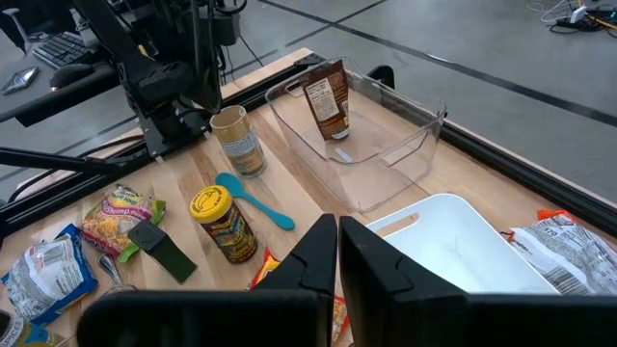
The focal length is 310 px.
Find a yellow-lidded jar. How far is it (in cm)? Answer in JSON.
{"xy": [215, 211], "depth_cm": 35.3}
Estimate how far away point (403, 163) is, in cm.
40.8
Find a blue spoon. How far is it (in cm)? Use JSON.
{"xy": [228, 178], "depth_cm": 54.8}
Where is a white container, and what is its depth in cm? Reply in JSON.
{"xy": [450, 241], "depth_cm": 36.3}
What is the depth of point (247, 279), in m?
0.406
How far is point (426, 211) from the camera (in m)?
0.340
